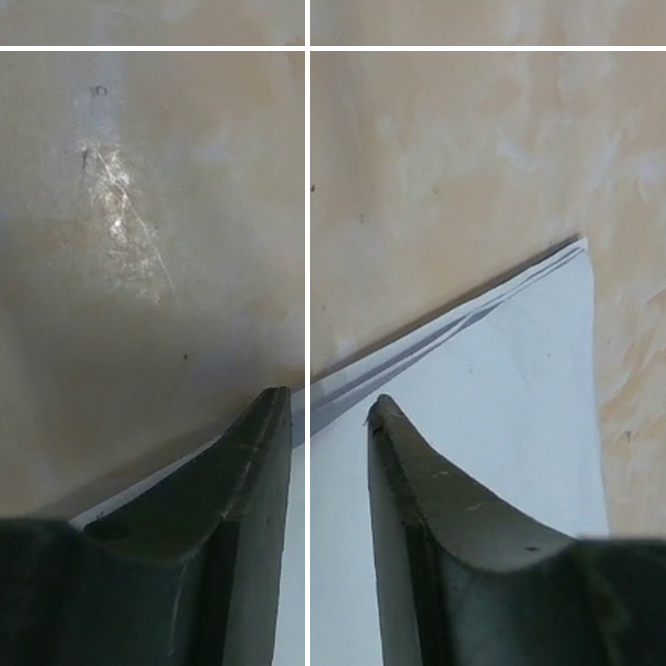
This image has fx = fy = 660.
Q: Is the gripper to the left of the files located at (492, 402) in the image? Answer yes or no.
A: Yes
